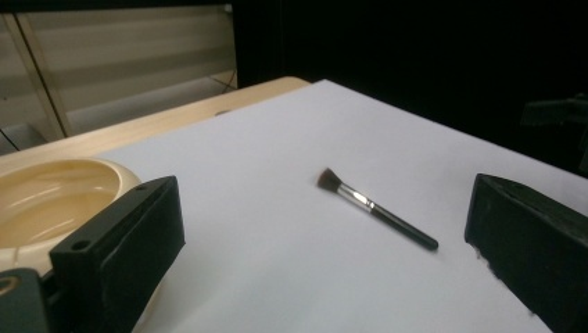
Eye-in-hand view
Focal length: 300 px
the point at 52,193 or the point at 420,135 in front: point at 52,193
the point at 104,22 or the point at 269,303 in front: point at 269,303
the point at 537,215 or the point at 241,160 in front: point at 537,215
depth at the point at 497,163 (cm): 44.0
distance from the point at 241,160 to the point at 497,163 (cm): 37.0
